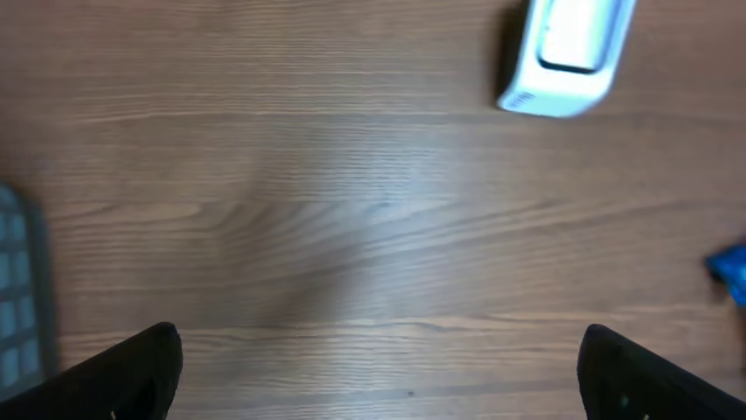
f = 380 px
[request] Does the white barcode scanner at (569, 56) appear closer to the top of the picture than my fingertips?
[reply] Yes
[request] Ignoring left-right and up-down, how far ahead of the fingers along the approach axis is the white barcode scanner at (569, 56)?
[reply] ~301 millimetres
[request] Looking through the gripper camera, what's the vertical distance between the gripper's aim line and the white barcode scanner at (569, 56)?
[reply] Up 48 millimetres
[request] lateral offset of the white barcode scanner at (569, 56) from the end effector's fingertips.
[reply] Right 178 millimetres
